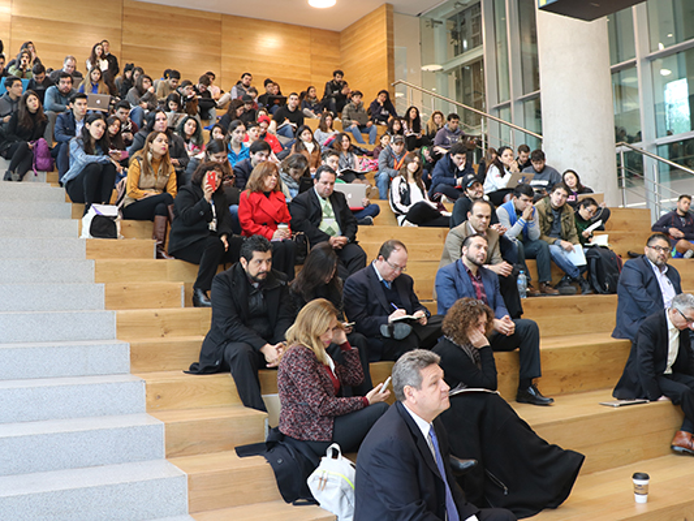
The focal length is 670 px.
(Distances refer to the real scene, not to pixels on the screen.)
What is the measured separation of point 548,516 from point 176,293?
2.79 meters

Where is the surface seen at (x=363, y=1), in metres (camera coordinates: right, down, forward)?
(0.34, -5.13, 13.29)

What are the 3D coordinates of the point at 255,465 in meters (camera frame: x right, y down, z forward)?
(-0.42, 0.95, 3.11)

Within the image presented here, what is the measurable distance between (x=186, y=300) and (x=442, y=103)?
9793 mm

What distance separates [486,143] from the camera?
12.3 metres

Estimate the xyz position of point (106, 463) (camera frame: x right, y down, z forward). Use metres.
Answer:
(-1.13, 0.95, 3.17)

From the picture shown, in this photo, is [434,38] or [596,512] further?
[434,38]

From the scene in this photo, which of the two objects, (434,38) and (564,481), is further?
(434,38)

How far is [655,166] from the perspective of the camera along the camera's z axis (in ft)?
32.5

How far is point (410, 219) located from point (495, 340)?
2399 millimetres

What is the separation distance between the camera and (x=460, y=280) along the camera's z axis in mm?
4471

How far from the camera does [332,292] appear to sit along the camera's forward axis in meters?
4.20

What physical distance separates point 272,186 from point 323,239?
0.55m

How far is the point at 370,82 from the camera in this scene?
1390cm

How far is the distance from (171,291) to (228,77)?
33.3ft

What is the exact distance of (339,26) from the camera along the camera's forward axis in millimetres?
14675

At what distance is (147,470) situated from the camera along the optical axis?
120 inches

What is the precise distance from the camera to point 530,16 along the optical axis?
12.1 metres

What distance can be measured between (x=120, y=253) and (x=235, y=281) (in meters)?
1.57

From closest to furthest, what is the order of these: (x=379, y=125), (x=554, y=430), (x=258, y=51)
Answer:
(x=554, y=430) < (x=379, y=125) < (x=258, y=51)

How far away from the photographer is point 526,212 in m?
5.91

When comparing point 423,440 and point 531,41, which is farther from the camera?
point 531,41

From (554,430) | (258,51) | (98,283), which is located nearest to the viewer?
(554,430)
